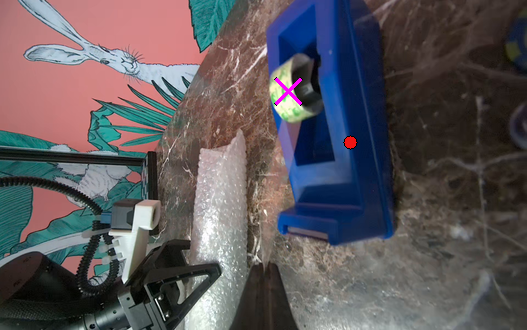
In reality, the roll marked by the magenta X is 1.0 in wide.
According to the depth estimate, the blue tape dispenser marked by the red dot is 4.0 in from the camera.
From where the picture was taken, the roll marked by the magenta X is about 4.3 in away.
